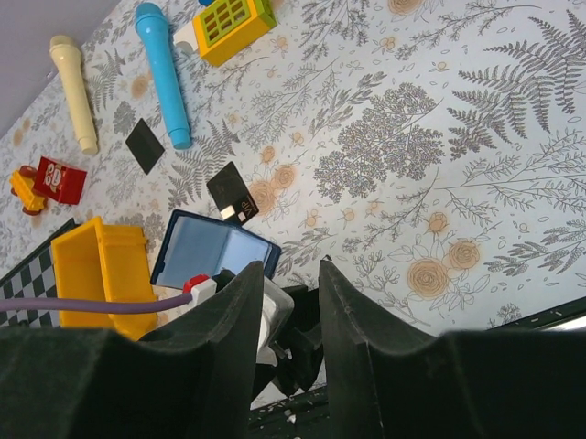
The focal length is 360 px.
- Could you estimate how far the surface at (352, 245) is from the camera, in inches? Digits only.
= 15.6
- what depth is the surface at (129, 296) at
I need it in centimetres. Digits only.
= 49.4
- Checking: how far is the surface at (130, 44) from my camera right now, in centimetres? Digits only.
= 60.7
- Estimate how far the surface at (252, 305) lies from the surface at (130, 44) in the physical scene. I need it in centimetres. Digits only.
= 65.5
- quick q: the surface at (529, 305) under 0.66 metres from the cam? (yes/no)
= yes
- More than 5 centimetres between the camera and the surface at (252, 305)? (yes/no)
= yes
